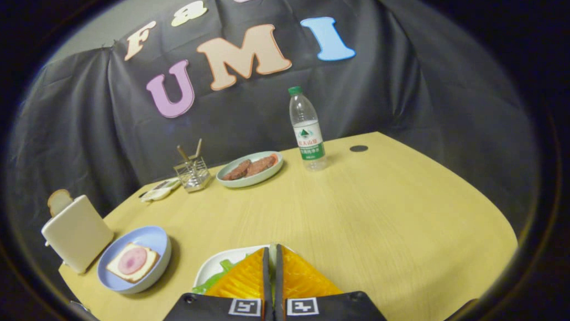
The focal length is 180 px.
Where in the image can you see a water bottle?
[308, 131]

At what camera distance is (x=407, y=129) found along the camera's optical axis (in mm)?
690

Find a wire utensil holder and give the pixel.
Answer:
[192,171]

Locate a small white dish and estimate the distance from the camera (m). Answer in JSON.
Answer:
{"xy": [160, 190], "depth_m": 0.585}

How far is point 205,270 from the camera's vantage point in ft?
0.633

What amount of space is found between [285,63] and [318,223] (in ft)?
2.442

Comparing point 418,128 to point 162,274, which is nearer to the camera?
point 162,274

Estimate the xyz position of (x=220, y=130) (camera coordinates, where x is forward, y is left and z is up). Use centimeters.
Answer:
(82.2, 30.6, 17.1)

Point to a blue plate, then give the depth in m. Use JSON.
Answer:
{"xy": [157, 239], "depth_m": 0.282}

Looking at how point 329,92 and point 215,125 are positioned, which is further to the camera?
point 215,125

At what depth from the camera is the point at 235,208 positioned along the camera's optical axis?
38.6 centimetres

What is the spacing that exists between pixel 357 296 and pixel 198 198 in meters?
0.515

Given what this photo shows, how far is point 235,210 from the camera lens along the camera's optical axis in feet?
1.234

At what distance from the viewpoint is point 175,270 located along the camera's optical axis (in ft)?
0.688

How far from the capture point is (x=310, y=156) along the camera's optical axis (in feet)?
1.517

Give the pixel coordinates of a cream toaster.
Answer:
(77, 232)

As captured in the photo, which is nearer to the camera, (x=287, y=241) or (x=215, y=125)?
(x=287, y=241)

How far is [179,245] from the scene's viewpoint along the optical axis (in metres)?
0.281

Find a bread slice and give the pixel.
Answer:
(59,200)

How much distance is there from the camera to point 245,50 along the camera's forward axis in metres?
0.680

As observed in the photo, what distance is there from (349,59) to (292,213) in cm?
76.4

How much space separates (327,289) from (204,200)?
0.457 m

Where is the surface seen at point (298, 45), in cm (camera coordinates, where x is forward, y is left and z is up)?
(65.6, -6.9, 60.0)
